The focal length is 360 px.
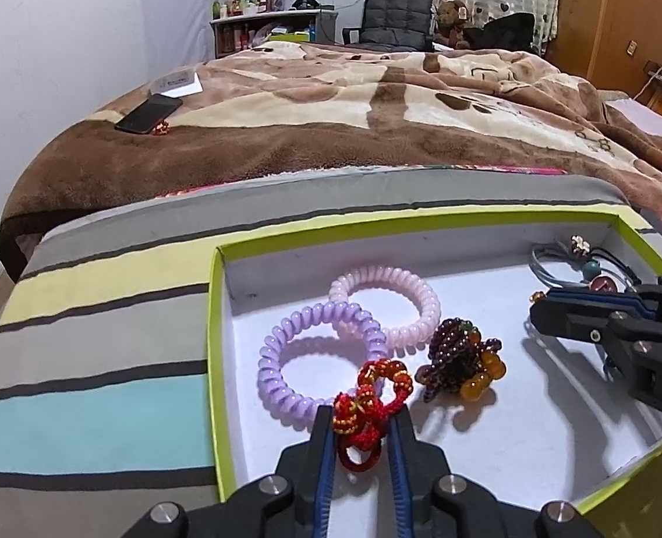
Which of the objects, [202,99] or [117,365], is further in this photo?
[202,99]

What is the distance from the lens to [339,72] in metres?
0.846

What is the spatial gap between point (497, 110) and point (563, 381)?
72.2 centimetres

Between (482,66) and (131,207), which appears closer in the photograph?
(131,207)

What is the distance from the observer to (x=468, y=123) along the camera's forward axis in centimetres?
62.8

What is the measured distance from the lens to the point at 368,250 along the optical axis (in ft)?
0.608

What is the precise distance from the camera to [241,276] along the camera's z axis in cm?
17.4

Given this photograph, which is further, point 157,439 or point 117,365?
point 117,365

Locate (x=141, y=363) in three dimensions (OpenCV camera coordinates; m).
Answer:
(-0.092, 0.042, 0.152)

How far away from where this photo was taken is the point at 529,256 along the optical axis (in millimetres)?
208

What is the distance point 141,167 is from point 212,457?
19.03 inches

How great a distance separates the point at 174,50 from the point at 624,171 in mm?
2158

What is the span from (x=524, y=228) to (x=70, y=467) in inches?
10.94

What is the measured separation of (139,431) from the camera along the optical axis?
0.411ft

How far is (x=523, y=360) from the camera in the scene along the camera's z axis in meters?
0.151

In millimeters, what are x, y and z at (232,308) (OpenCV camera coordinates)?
(-50, 19, 176)

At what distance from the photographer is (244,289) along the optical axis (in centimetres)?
17.6
